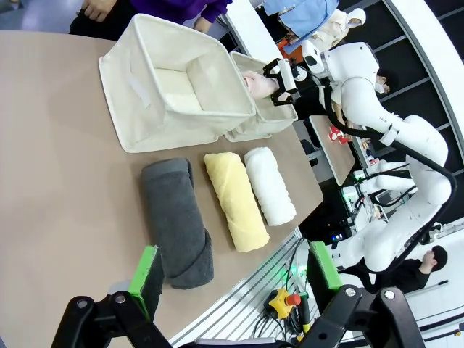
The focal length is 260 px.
I need the width of the pale yellow towel seen at (233, 199).
Options: 3.5 cm | 7.5 cm
7.5 cm

Guess the length of the pale yellow towel seen at (233, 199).
Options: 43.2 cm | 21.4 cm
21.4 cm

Distance, the table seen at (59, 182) to the dark grey towel seen at (175, 221)?
Options: 18.6 cm | 13.2 cm
18.6 cm

What's the camera's distance to the white towel seen at (268, 185)?
Options: 149.3 cm | 99.4 cm | 66.2 cm | 44.1 cm
66.2 cm

